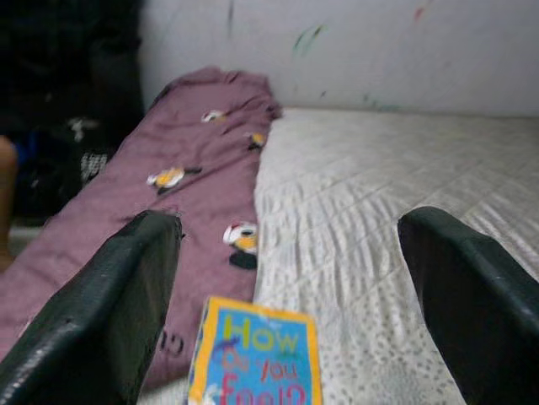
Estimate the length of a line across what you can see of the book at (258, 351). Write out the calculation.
Actual size: about 15.4 cm
Edge pixels: (194, 351), (317, 351)
Size in pixels = 317 - 194 = 123 px
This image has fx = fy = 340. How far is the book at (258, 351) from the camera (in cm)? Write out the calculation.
Distance = focal length * actual size / size in pixels = 340 * 15.4 / 123 = 42.6 cm
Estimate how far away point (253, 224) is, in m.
0.67
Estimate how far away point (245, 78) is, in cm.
127.1
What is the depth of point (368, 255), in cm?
61.0
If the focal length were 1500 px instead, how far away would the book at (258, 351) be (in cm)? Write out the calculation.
Distance = focal length * actual size / size in pixels = 1500 * 15.4 / 123 = 187.8 cm
